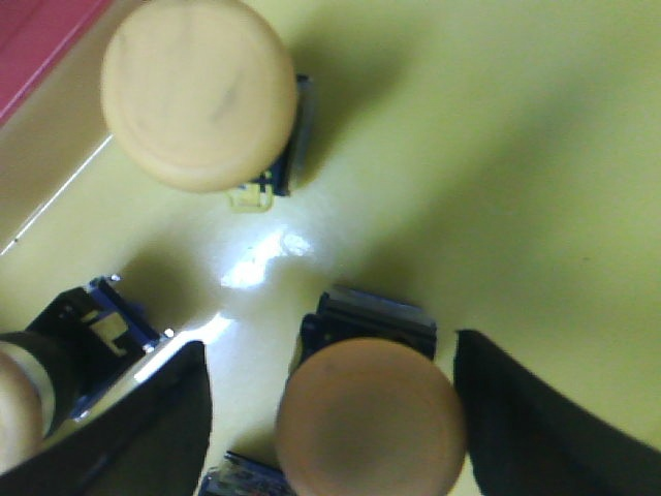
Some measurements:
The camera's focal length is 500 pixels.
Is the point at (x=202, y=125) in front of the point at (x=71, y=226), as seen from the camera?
yes
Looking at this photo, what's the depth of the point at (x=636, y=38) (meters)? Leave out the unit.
0.168
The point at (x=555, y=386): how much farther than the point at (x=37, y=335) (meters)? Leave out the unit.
0.042
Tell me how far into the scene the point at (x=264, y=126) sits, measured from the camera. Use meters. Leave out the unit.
0.104
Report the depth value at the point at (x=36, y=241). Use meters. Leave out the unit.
0.188
